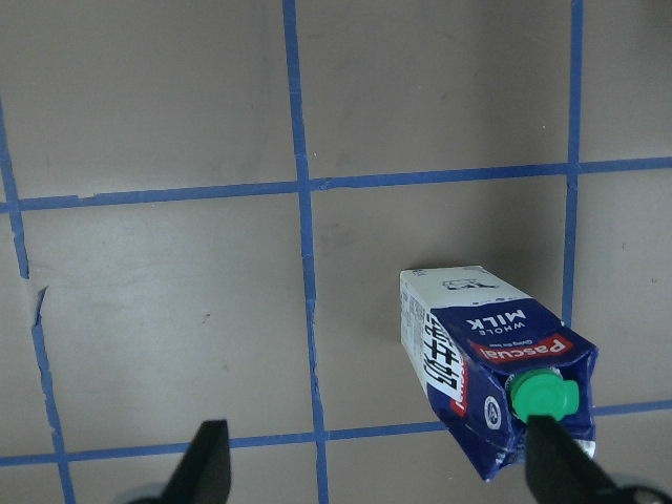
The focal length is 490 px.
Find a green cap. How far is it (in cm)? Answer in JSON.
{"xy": [540, 393], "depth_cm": 25.8}
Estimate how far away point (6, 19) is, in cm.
38.0
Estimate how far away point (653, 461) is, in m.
0.494
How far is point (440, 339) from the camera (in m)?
0.323
